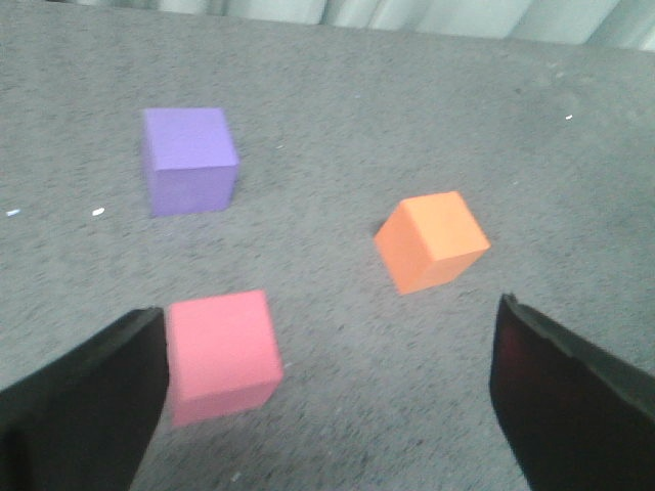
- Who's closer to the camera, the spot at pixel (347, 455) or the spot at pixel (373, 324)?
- the spot at pixel (347, 455)
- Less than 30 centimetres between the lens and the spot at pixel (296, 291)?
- no
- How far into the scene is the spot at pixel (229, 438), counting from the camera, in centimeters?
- around 32.8 centimetres
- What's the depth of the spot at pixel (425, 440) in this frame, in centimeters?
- around 36.5 centimetres
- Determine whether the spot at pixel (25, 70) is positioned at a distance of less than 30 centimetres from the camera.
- no
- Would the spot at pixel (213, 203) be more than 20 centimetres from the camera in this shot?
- yes
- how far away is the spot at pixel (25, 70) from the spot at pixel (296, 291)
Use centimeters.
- around 31.1 centimetres
